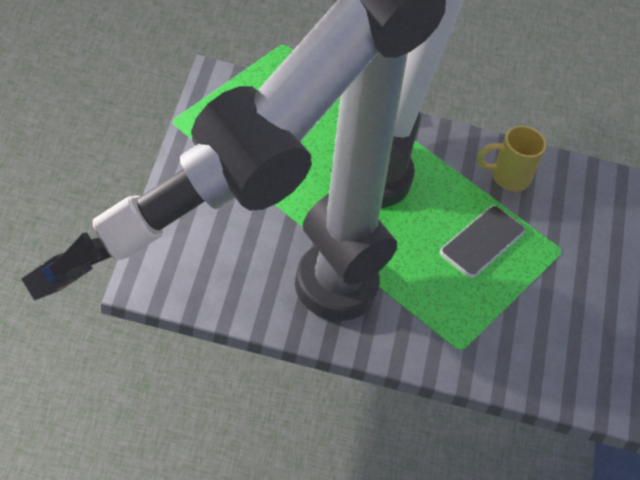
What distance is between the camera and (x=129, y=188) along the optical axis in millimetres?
2885

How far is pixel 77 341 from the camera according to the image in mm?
2635

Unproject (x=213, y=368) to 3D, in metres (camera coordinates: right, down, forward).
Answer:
(-0.210, 0.253, 2.645)

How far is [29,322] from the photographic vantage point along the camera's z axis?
8.678ft

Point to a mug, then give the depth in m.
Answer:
[515,158], 2.113 m

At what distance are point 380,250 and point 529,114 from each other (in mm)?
1433

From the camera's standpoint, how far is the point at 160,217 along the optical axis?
148.6 centimetres

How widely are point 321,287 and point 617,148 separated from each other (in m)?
1.443

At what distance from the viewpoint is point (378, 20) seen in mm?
1451

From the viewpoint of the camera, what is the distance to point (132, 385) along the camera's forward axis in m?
2.595

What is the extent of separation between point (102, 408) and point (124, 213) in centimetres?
114.8

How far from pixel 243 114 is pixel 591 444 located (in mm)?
1475

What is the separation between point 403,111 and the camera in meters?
1.959

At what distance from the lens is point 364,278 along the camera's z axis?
190.6 centimetres

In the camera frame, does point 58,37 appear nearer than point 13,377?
No

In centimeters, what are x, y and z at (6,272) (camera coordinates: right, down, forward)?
(-63.2, 6.6, 270.8)

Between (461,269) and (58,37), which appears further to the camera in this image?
(58,37)

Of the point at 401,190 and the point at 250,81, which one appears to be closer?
the point at 401,190
